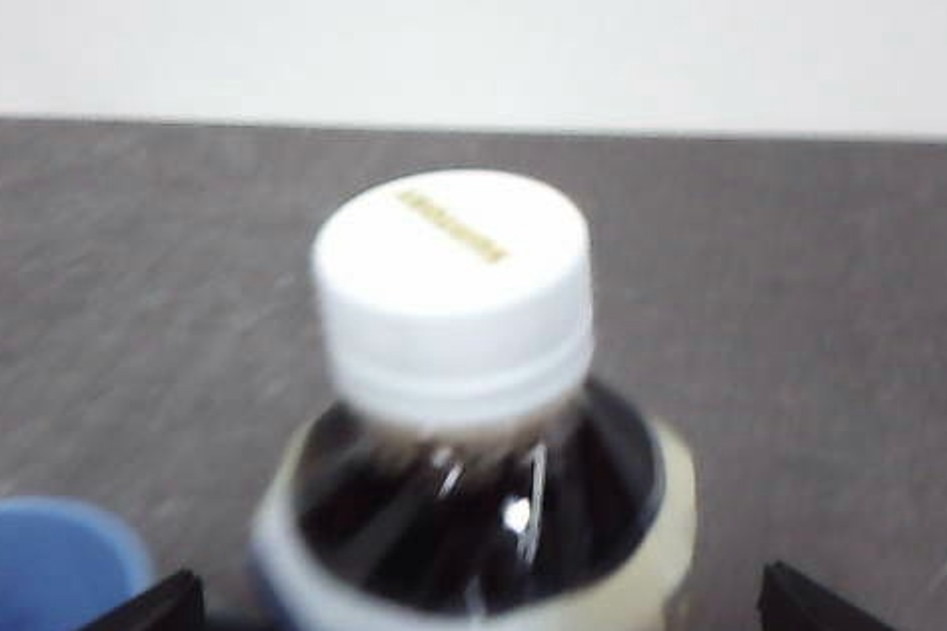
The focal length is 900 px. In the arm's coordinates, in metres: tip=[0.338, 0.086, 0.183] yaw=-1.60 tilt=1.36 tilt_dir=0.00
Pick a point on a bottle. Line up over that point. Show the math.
Bottle: pixel (476, 532)
Where the gripper would land: (488, 596)
Offset right in the picture ≈ 0.001 m
Offset up in the picture ≈ -0.009 m (measured in the arm's xy plane; from this camera angle, the point appears above the landing spot)
Picture right, in the arm's axes = (cos(yaw), sin(yaw)) = (cos(-1.60), sin(-1.60)) = (-0.029, -1.000)
Picture up, in the arm's axes = (-sin(yaw), cos(yaw)) = (1.000, -0.029)
Move = offset right × picture right + offset up × picture up = 0.001 × (-0.029, -1.000) + (-0.009) × (1.000, -0.029) = (-0.009, -0.001) m
Target = tip + move = (0.338, 0.086) + (-0.009, -0.001) = (0.329, 0.085) m
Length of the move = √((-0.009)² + (-0.001)²) = 0.009 m
Already lined up (within 0.02 m)? 0.009 < 0.02, so yes
